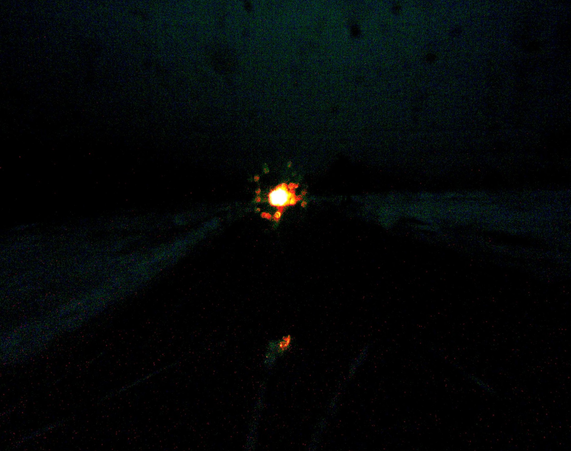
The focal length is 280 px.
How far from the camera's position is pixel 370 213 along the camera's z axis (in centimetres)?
2369

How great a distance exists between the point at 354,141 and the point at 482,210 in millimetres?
12870

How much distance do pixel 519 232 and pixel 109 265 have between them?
14452 millimetres

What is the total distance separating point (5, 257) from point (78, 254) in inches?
132

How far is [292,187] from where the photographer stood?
202 ft

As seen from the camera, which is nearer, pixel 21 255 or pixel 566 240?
pixel 566 240

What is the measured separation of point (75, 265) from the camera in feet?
30.9

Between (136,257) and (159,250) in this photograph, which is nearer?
(136,257)

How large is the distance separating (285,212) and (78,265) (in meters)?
17.4

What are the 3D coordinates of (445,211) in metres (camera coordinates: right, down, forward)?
(11.64, -1.07, 21.12)

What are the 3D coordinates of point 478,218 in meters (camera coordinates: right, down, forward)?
(10.60, -0.42, 16.09)

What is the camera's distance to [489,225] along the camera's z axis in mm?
13269

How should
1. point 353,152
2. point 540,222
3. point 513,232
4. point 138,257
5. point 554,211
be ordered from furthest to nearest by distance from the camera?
1. point 353,152
2. point 554,211
3. point 540,222
4. point 513,232
5. point 138,257

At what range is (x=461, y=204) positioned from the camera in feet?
89.1

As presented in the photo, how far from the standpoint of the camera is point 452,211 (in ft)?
68.0

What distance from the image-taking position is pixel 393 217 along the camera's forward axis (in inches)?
791

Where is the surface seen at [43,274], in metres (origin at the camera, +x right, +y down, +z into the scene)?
(-7.23, 1.45, 8.44)

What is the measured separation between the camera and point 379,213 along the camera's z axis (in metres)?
23.0

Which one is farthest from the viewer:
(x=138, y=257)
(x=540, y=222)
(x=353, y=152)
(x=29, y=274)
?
(x=353, y=152)

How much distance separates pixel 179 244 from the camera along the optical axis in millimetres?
11824

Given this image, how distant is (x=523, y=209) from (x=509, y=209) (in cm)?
94

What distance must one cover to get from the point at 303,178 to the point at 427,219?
148 ft

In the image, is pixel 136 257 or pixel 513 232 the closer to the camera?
pixel 136 257
